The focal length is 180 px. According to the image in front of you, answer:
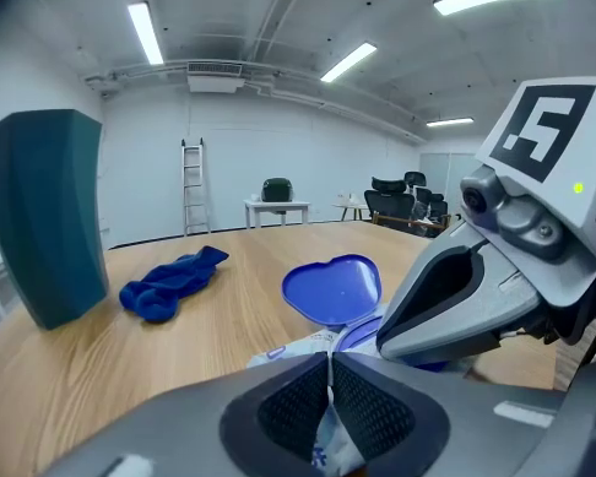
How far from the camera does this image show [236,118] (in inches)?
131.38

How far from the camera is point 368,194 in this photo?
1789mm

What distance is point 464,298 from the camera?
68 millimetres

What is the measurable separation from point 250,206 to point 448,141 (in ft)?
19.69

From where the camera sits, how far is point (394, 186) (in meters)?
1.55

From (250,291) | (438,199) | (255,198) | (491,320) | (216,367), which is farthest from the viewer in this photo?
(438,199)

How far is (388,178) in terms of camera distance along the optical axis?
4.84m

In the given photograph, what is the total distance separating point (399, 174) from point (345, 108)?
254.8 cm

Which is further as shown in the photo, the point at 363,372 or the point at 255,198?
the point at 255,198

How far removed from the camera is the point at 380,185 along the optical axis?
1.63 meters

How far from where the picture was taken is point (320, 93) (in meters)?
3.50

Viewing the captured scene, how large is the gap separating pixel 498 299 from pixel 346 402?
0.301 feet

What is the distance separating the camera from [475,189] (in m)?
0.07

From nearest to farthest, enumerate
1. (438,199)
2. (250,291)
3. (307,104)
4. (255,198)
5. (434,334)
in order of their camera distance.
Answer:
(434,334) < (250,291) < (255,198) < (438,199) < (307,104)

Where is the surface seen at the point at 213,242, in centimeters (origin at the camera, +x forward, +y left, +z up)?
(53.2, 24.5, -0.7)

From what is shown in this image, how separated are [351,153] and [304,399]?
493.5cm

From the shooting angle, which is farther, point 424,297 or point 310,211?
point 310,211

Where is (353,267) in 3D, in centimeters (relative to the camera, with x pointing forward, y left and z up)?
(19.5, -6.1, -3.2)

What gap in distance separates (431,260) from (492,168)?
7.3 centimetres

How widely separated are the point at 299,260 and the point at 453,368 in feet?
1.03

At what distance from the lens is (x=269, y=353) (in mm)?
128

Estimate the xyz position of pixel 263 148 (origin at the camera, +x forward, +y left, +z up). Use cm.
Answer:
(363.9, 72.8, 180.1)
